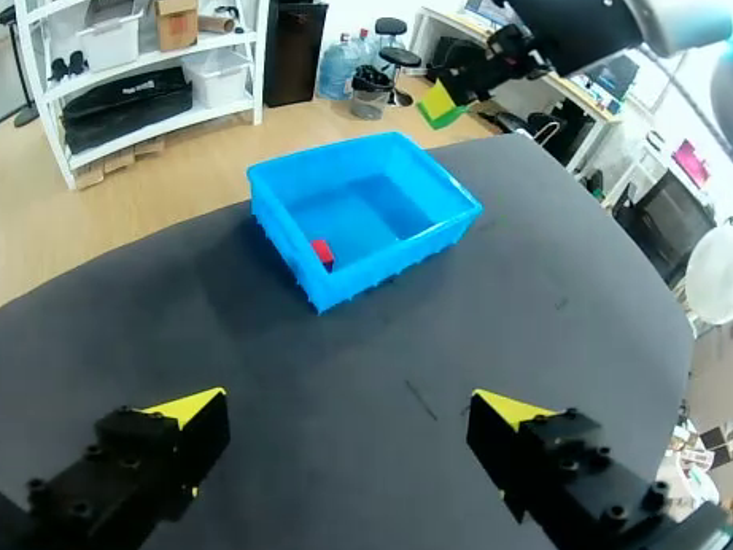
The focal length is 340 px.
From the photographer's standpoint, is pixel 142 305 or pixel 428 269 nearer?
pixel 142 305

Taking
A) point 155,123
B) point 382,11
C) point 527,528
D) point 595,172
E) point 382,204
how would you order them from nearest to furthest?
point 527,528 < point 382,204 < point 155,123 < point 382,11 < point 595,172

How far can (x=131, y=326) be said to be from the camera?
0.893ft

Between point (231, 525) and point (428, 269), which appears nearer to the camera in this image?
point (231, 525)

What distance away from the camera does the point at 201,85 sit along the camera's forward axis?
1352 mm

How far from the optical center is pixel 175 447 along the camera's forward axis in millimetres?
65

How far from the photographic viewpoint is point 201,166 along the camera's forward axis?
143.3 centimetres

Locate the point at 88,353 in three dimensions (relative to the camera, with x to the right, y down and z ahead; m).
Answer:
(-0.273, 0.079, 0.239)

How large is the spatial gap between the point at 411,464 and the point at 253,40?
176.7cm

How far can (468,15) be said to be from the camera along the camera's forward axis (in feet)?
6.910

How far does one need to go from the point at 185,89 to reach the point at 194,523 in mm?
1781

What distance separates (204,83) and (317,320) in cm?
160.4

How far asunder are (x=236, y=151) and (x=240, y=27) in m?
0.677

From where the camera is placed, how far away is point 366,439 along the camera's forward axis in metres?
0.270

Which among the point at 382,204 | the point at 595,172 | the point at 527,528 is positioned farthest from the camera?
the point at 595,172

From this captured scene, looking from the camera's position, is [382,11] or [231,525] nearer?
[231,525]

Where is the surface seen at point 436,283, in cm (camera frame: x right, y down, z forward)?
(8.3, 1.0, 39.0)

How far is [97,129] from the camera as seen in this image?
110.0 cm

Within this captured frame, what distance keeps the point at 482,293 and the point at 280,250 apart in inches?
9.66

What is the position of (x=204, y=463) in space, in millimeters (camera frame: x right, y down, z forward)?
(-47, 56, 79)

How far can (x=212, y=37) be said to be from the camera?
1.146 meters

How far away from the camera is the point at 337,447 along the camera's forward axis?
0.261 metres

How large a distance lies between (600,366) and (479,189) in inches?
13.36
